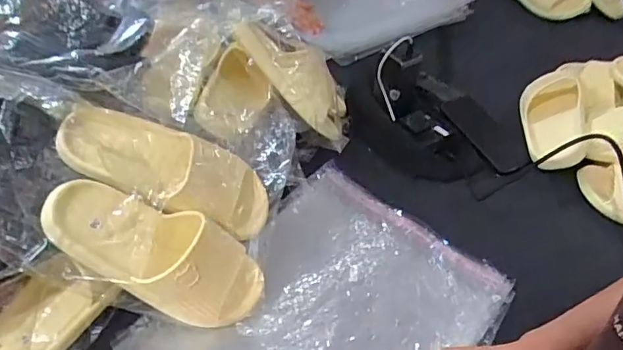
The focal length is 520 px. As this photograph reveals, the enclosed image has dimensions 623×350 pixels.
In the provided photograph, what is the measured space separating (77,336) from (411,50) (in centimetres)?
63.6

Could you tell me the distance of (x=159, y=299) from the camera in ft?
1.826

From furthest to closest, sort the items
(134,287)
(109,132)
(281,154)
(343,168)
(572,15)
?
(572,15)
(343,168)
(281,154)
(109,132)
(134,287)

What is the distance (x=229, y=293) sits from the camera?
1.970ft

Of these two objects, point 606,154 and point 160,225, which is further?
point 606,154

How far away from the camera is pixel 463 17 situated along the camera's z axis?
1.252 m

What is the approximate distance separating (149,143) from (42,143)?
0.394ft

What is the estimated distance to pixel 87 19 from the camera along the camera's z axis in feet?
2.056

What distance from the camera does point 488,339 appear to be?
62.9 centimetres

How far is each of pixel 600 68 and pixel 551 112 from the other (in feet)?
0.590

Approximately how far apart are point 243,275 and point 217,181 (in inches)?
4.77

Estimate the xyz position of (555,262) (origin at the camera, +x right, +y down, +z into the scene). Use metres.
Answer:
(0.360, 0.130, 0.765)

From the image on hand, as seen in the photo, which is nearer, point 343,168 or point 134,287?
point 134,287

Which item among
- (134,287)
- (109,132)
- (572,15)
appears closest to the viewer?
(134,287)

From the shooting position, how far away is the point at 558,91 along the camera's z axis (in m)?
0.974

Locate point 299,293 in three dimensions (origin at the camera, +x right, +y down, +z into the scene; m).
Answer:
(-0.015, 0.148, 0.647)

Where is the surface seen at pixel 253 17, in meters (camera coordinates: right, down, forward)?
(-0.081, -0.222, 0.729)

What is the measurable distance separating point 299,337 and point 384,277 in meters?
0.137

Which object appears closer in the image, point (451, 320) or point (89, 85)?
point (89, 85)

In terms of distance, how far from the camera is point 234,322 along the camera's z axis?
0.603m

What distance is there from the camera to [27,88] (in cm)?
60.1

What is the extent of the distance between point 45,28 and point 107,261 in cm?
29.0

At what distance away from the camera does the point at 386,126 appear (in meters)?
0.853
